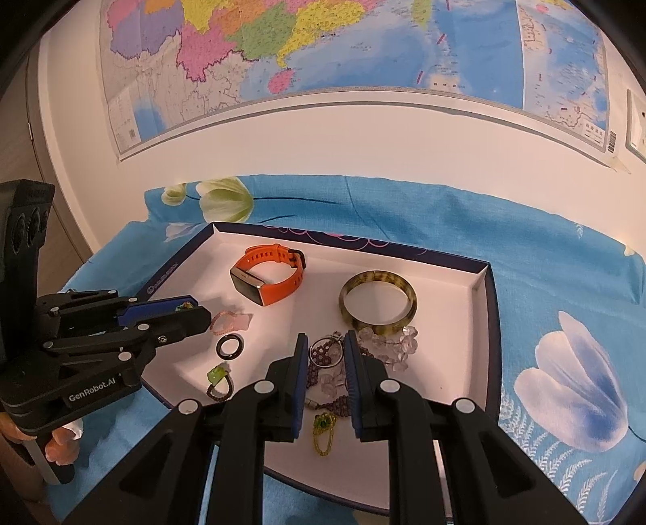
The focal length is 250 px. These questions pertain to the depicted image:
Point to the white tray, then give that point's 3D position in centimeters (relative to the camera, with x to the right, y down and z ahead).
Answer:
(464, 323), at (11.0, 3.4, 17.0)

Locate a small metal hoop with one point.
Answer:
[326, 351]

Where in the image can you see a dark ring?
[229, 346]

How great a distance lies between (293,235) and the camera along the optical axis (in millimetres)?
238

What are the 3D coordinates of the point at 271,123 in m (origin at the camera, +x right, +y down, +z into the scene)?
(-0.069, -0.203, 0.272)

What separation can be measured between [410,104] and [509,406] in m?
0.287

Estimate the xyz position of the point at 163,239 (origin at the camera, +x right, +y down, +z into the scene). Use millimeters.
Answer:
(-252, -63, 325)

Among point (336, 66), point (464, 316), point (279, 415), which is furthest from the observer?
point (336, 66)

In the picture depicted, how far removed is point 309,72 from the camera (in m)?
0.209

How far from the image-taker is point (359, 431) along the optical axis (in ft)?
0.221

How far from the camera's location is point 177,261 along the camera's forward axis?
23.7 centimetres

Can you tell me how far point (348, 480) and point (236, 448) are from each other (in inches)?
3.68

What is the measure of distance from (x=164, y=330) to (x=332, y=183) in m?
0.246

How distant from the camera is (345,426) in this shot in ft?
0.424

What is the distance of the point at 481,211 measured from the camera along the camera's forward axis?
23.1 centimetres

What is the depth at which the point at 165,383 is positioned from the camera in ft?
0.513

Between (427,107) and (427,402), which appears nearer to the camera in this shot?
(427,402)

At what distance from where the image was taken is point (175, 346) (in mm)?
183

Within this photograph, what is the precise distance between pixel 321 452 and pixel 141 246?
0.392 meters

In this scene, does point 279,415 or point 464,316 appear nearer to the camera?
point 279,415
